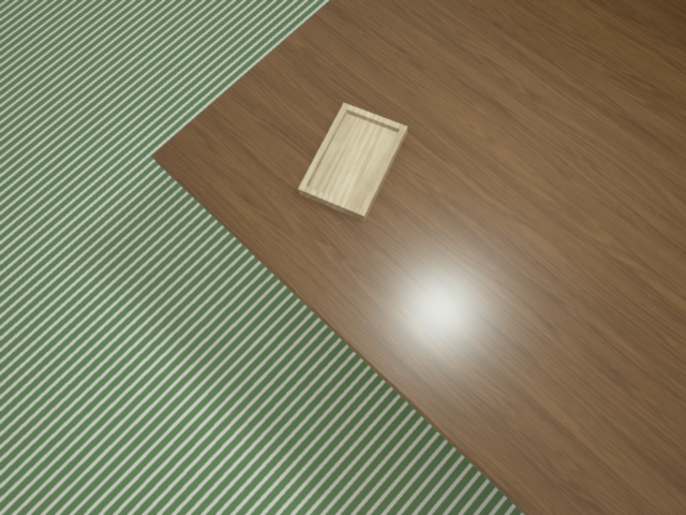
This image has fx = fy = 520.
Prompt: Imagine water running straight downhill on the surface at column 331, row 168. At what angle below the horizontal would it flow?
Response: 0°.

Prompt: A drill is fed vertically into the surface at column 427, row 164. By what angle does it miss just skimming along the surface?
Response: 90°.

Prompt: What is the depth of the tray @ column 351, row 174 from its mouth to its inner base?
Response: 1.0 centimeters.

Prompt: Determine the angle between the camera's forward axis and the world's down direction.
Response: 18°.

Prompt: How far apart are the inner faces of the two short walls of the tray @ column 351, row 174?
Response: 12.5 centimeters.

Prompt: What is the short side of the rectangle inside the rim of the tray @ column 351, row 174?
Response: 7.8 centimeters.

